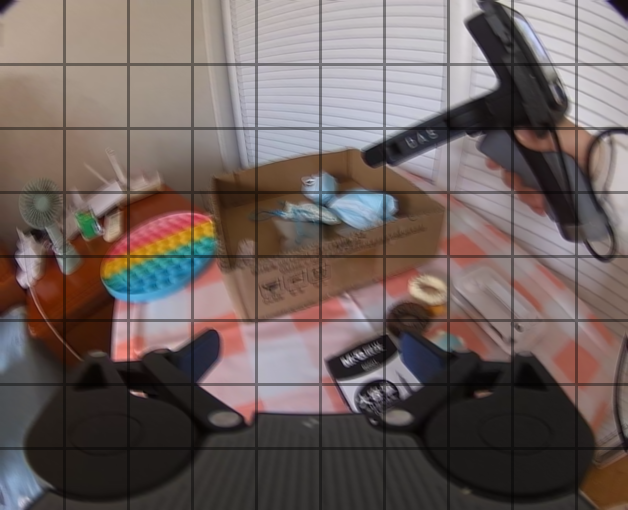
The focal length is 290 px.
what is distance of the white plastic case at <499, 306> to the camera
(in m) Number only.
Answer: 0.27
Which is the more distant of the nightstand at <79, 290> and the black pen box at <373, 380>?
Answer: nightstand
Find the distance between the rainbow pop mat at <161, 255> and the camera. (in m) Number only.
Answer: 0.38
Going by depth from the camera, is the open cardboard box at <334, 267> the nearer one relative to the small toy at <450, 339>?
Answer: No.
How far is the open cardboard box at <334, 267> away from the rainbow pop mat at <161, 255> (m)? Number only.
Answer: 0.26
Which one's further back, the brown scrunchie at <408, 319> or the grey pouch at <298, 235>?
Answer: grey pouch
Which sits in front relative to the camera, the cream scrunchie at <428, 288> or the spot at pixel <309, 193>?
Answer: cream scrunchie at <428, 288>
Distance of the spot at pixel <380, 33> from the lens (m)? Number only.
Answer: 0.45
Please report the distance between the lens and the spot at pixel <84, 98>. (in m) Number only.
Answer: 0.54
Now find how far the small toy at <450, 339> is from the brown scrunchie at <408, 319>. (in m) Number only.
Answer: 0.06
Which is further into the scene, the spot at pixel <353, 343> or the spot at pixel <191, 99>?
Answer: spot at pixel <191, 99>
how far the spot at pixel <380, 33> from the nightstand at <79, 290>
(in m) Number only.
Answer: 0.79
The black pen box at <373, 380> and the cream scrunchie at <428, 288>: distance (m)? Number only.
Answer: 0.15
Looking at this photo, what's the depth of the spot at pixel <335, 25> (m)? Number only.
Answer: 0.50
